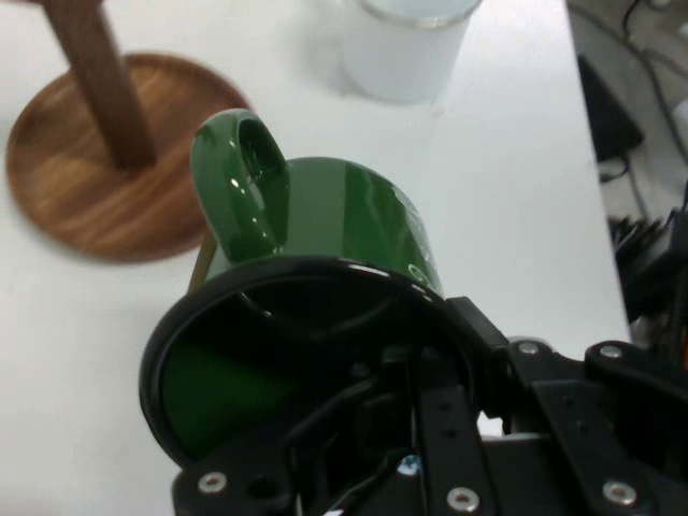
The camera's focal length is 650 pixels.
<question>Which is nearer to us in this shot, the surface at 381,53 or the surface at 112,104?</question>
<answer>The surface at 112,104.</answer>
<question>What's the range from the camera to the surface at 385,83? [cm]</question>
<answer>Approx. 42.1cm.</answer>
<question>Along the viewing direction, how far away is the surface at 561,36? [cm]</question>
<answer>Approx. 48.5cm.</answer>
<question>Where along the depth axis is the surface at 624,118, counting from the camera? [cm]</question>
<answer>Approx. 117.2cm.</answer>
